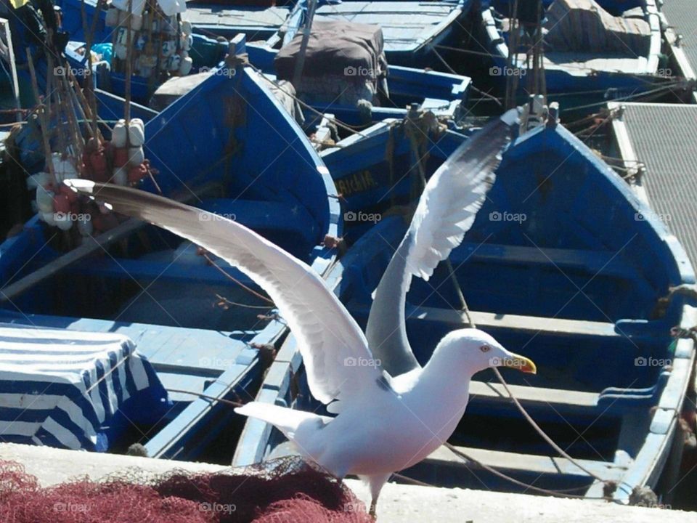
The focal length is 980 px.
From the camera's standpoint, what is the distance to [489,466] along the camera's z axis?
5.78 m

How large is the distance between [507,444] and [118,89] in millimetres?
6832

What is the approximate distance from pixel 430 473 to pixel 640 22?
10960 millimetres

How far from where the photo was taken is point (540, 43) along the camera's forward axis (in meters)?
9.09

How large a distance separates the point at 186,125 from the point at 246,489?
624 centimetres

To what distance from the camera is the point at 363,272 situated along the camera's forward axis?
25.2 feet

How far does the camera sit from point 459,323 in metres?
7.20

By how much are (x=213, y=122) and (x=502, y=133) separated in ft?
14.6

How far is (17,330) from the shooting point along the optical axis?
5.83 metres

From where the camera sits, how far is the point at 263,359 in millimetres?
6160

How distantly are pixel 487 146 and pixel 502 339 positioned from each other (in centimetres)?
277

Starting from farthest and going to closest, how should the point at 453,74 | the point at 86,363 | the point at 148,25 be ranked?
1. the point at 453,74
2. the point at 148,25
3. the point at 86,363

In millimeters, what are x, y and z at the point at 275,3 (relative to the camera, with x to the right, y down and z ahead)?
(-1196, -4218, 15984)

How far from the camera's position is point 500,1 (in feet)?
57.6

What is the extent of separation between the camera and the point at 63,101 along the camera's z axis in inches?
312

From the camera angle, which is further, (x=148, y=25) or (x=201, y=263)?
(x=148, y=25)

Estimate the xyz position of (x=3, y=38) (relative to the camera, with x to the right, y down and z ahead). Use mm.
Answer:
(-4010, -2585, 11328)

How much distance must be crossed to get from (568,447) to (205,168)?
434 cm

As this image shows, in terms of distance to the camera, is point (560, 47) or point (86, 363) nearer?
point (86, 363)

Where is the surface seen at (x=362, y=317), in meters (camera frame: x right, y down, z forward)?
(0.11, 0.42, 7.46)

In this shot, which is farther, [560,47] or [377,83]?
[560,47]

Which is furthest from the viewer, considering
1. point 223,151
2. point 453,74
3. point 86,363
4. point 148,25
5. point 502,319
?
point 453,74

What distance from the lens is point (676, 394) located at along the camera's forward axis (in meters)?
5.85
